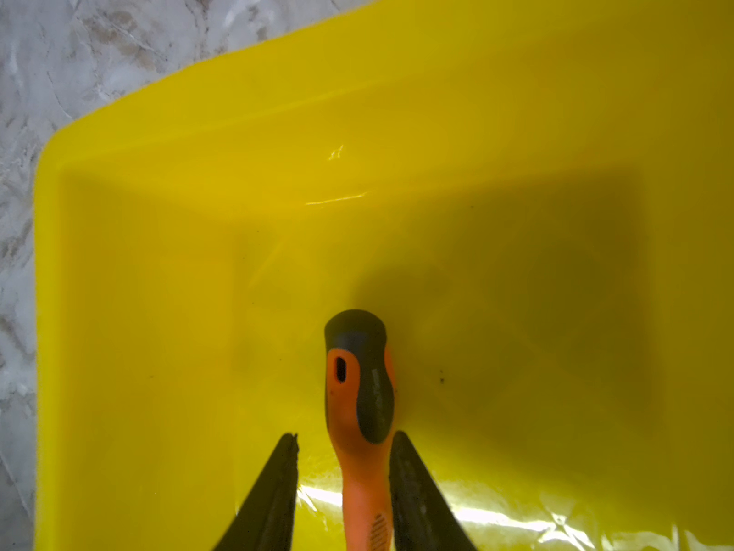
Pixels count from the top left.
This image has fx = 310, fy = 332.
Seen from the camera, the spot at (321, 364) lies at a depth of 13 centimeters.
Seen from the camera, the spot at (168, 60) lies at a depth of 16 centimeters.
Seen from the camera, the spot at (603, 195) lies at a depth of 11 centimeters.
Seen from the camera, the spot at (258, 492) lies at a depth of 7 centimeters.
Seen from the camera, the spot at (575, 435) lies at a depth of 11 centimeters.
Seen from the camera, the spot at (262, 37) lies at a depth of 15 centimeters.
